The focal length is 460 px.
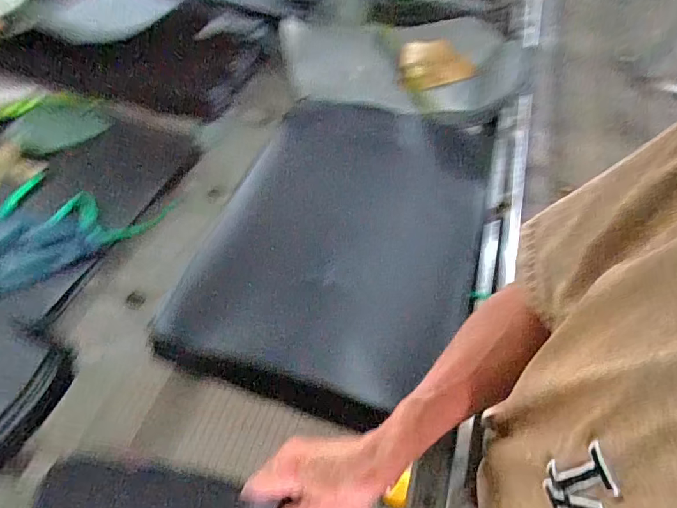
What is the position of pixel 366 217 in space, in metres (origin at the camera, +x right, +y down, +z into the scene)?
(0.040, -0.053, 0.663)

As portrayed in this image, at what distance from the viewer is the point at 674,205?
251mm

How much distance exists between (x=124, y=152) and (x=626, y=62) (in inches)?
78.86

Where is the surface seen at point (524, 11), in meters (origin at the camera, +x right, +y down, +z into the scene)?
(0.417, -0.544, 1.037)

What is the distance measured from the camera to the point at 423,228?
0.680 m

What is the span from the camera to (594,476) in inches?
9.97

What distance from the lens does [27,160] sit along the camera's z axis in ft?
2.470

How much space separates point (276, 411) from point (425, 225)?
1.095 feet

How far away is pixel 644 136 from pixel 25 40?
2243 mm

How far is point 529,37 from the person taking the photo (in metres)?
1.059

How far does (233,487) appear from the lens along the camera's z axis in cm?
47.4

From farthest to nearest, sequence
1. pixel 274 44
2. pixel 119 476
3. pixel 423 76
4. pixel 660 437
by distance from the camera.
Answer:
pixel 274 44 > pixel 423 76 > pixel 119 476 > pixel 660 437

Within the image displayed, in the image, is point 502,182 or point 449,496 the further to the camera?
point 502,182

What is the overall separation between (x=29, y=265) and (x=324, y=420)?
1.419 feet

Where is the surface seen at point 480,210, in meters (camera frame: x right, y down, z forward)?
(0.219, -0.067, 0.714)

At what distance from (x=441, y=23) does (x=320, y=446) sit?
3.109 ft

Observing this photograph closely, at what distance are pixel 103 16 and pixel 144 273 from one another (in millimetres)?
790

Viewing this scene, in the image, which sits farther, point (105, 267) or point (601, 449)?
point (105, 267)

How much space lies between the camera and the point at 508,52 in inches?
37.65

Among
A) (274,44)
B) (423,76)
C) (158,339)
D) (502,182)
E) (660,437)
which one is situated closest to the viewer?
(660,437)

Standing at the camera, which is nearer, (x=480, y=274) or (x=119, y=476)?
(x=119, y=476)

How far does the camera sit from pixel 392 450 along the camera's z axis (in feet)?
1.162

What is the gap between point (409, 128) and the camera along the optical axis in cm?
79.5
